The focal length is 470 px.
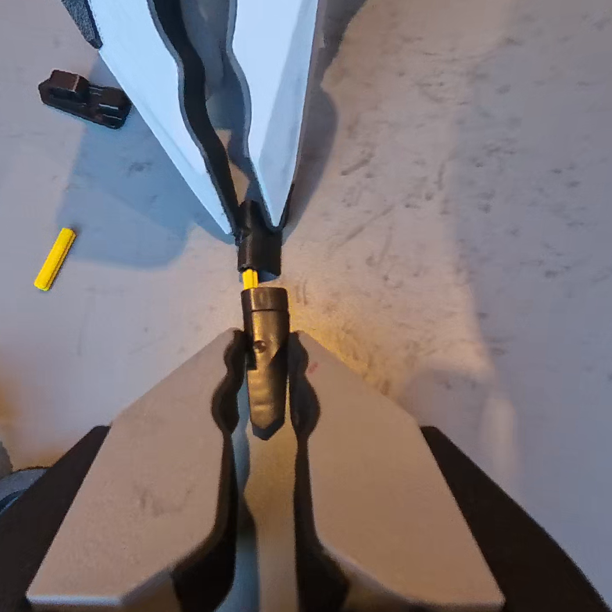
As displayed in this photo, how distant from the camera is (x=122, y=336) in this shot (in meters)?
0.154

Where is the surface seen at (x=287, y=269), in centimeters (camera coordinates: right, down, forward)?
(-0.7, -1.1, 16.5)

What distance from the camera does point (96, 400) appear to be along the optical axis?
0.145m

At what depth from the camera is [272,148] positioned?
0.148 metres

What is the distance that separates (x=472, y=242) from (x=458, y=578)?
12.8 cm

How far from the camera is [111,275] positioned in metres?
0.162

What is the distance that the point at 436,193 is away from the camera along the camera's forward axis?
17.8cm

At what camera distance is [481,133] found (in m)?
0.189

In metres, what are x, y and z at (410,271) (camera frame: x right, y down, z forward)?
(0.034, -0.010, 0.167)

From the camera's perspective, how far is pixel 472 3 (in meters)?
0.212

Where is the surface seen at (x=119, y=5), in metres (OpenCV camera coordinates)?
(-0.053, -0.081, 0.141)

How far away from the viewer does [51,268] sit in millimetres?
158

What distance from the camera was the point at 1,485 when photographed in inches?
4.75
